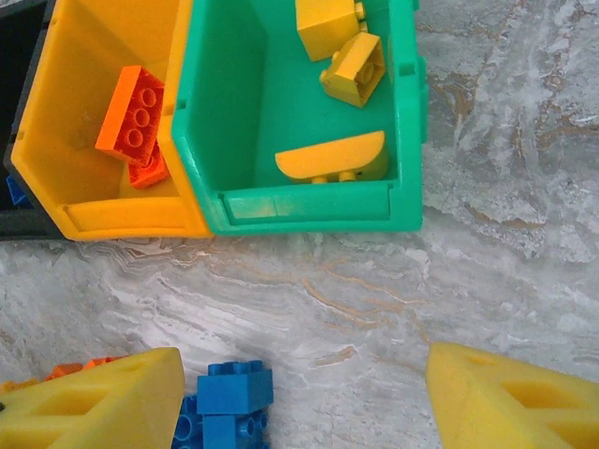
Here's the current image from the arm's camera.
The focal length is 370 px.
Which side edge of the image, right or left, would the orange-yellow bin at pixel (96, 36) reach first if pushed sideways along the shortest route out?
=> Left
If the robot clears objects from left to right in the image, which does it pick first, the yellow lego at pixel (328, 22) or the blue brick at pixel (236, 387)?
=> The blue brick
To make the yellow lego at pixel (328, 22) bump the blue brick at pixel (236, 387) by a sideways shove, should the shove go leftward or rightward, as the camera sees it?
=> Leftward
